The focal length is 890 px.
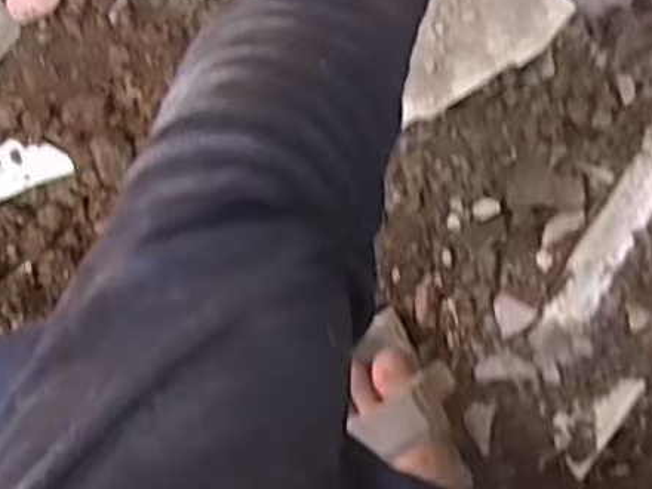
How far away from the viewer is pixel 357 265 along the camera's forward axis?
0.300 m

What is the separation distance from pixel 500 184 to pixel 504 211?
0.87 inches

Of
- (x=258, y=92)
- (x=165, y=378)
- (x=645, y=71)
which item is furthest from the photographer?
(x=645, y=71)

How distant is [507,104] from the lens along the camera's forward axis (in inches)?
27.35

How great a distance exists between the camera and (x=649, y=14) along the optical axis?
688mm

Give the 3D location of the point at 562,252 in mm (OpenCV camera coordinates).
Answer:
(184, 6, 713)

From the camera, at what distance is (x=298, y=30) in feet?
1.006

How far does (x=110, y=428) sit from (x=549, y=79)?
1.839 feet

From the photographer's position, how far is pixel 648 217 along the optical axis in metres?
0.698

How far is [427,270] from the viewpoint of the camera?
737mm

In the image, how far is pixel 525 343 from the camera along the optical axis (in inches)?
28.38

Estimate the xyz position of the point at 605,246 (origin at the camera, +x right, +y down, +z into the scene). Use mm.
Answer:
(213, 1, 701)

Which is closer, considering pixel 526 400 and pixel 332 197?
pixel 332 197

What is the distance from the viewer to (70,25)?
0.724 m

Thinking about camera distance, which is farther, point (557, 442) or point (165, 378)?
point (557, 442)

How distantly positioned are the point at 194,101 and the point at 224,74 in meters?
0.014

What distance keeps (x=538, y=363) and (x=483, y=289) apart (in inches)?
2.81

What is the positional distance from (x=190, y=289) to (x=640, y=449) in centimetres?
55.4

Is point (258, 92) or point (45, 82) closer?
point (258, 92)

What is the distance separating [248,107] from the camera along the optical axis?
0.279 meters

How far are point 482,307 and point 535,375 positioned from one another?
0.067 m

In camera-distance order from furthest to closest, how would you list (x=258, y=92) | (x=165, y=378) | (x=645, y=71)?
(x=645, y=71) > (x=258, y=92) > (x=165, y=378)

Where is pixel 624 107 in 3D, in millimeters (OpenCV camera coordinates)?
(228, -106, 702)
